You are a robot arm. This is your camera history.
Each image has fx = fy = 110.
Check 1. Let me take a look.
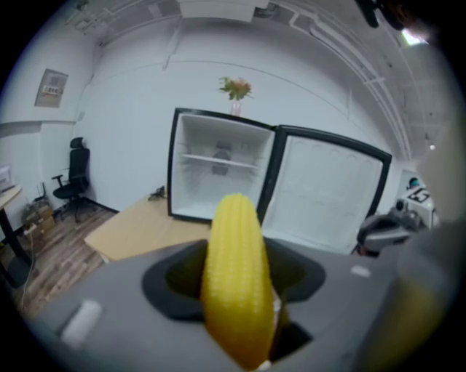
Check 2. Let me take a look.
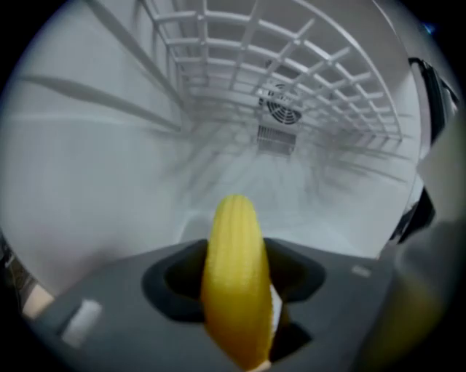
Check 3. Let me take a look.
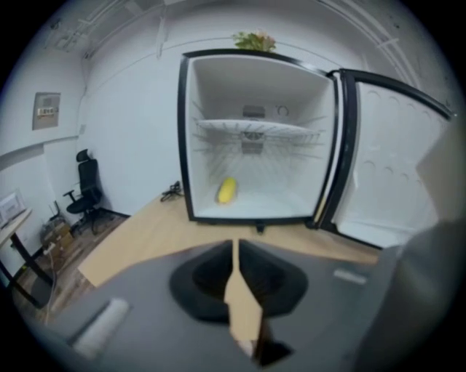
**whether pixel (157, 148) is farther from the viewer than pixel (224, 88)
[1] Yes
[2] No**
[1] Yes

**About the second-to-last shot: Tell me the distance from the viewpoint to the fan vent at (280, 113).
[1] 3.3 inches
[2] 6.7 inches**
[2] 6.7 inches

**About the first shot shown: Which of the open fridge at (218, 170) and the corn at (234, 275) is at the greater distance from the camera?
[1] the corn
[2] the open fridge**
[2] the open fridge

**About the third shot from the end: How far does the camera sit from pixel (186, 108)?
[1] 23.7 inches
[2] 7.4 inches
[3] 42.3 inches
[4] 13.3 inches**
[4] 13.3 inches

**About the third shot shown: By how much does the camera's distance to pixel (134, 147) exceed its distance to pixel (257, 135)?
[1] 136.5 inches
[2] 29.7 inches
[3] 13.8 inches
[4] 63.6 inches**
[3] 13.8 inches

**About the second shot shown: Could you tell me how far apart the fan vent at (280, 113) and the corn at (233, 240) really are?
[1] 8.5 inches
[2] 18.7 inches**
[1] 8.5 inches

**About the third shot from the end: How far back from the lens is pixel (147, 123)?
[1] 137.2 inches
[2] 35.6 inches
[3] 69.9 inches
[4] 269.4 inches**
[2] 35.6 inches

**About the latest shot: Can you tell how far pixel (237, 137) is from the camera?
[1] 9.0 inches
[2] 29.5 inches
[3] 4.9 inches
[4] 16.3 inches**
[4] 16.3 inches

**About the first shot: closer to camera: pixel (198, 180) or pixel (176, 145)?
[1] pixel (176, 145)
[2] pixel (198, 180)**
[1] pixel (176, 145)

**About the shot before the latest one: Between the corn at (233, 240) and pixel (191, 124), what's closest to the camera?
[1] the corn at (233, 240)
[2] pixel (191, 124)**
[1] the corn at (233, 240)

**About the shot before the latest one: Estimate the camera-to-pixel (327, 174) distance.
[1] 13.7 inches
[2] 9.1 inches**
[2] 9.1 inches

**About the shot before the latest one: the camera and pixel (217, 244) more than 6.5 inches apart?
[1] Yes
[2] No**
[2] No

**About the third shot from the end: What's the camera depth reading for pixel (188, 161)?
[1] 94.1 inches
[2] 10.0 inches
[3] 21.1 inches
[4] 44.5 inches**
[3] 21.1 inches

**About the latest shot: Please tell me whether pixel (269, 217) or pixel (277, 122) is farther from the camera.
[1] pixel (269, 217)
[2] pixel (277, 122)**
[2] pixel (277, 122)

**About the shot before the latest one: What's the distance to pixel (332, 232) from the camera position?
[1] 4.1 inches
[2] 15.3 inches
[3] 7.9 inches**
[3] 7.9 inches

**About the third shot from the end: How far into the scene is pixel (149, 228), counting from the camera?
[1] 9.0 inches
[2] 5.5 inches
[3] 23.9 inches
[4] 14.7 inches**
[4] 14.7 inches

